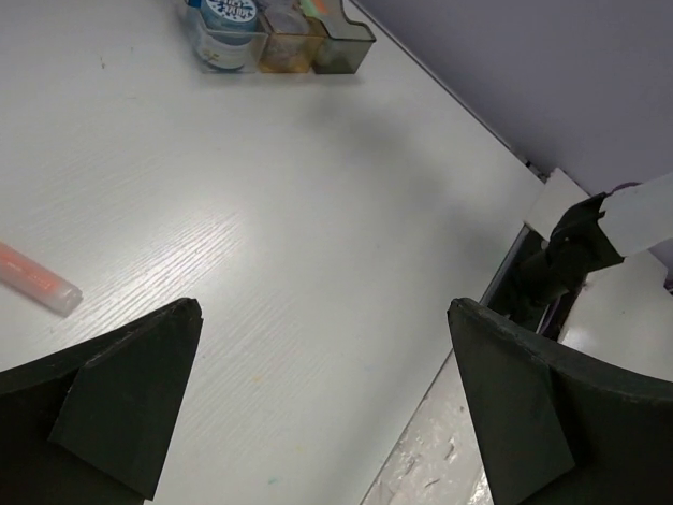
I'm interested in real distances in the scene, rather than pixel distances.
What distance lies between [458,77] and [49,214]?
67.9 centimetres

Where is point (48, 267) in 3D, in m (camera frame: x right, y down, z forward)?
(-0.239, 0.012, 0.347)

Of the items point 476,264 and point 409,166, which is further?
point 409,166

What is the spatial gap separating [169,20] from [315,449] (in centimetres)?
53.1

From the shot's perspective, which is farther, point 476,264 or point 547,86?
point 547,86

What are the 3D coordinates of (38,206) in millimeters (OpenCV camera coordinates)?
(-260, -40, 365)

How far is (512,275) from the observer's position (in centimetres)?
57.1

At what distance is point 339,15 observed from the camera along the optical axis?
626 millimetres

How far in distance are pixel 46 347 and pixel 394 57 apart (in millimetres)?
644

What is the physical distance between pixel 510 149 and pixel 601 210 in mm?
323

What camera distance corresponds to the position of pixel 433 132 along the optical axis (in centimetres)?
65.4

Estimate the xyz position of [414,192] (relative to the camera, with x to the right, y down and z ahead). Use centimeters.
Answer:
(10.7, -8.1, 57.3)

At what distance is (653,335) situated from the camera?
0.645 m

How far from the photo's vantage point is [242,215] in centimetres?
44.6

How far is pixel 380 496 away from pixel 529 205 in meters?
0.502

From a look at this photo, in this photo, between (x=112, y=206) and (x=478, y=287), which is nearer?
(x=112, y=206)

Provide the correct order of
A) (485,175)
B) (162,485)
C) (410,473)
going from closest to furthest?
(162,485), (410,473), (485,175)

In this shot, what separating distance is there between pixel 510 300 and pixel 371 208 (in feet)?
0.724

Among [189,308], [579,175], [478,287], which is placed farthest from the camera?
[579,175]

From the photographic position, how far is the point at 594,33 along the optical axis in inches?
24.17

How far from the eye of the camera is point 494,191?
2.130 ft

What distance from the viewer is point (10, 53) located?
42.3 centimetres

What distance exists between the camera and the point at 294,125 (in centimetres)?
53.9
